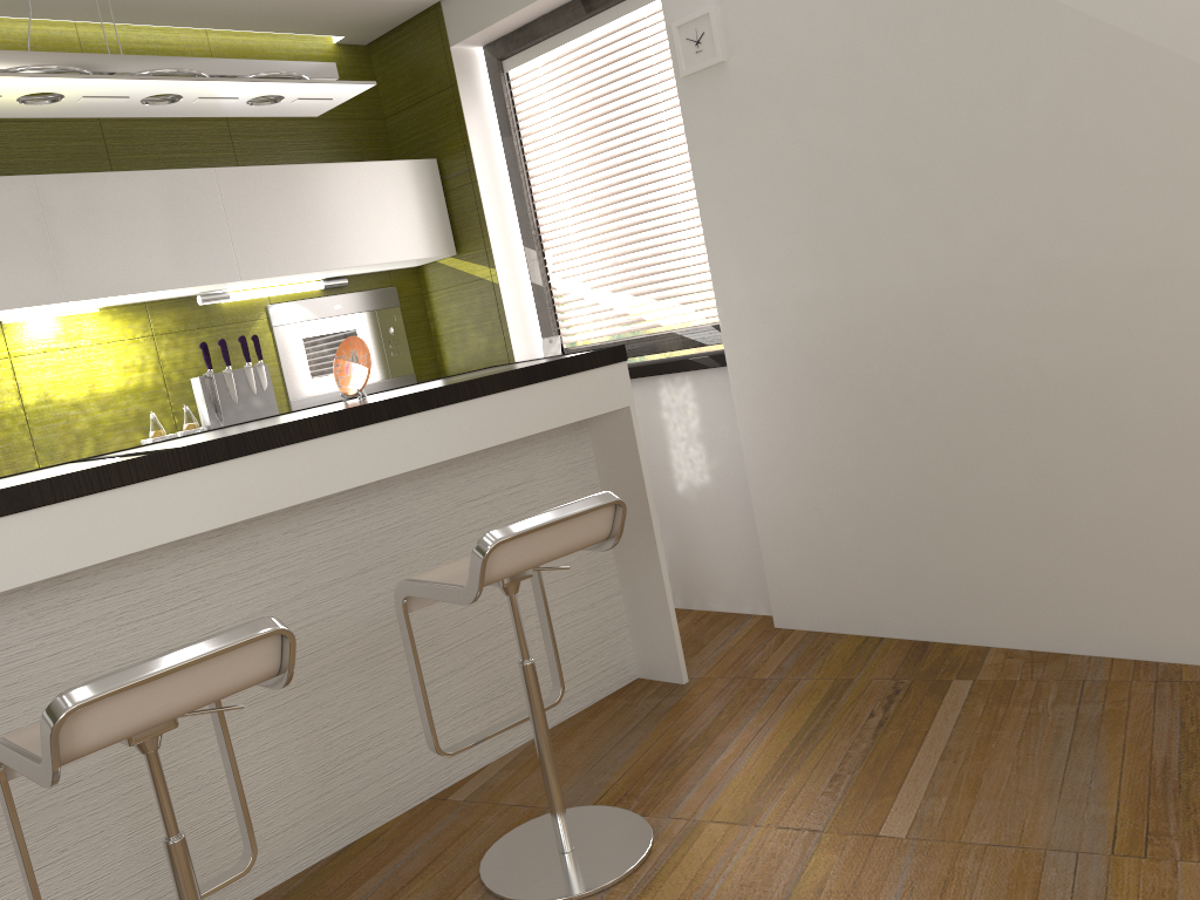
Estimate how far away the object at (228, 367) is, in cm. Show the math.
Opposite edges: (220, 339), (235, 403)
Actual size ≈ 25.9 cm
Size in pixels = √((235 - 220)² + (403 - 339)²) = 66 px
Focal length ≈ 1040 px
Depth = focal length × actual size / size in pixels = 1040 × 25.9 / 66 = 408.1 cm
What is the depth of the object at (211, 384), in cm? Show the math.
Opposite edges: (200, 343), (217, 426)
Actual size ≈ 33.2 cm
Size in pixels = √((217 - 200)² + (426 - 343)²) = 85 px
Depth = focal length × actual size / size in pixels = 1040 × 33.2 / 85 = 406.2 cm
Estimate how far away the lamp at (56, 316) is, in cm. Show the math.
Opposite edges: (0, 316), (97, 314)
Actual size ≈ 35.8 cm
Size in pixels = √((97 - 0)² + (316 - 314)²) = 97 px
Depth = focal length × actual size / size in pixels = 1040 × 35.8 / 97 = 383.8 cm
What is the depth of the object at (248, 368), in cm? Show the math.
Opposite edges: (241, 335), (254, 394)
Actual size ≈ 24.4 cm
Size in pixels = √((254 - 241)² + (394 - 335)²) = 60 px
Depth = focal length × actual size / size in pixels = 1040 × 24.4 / 60 = 422.9 cm
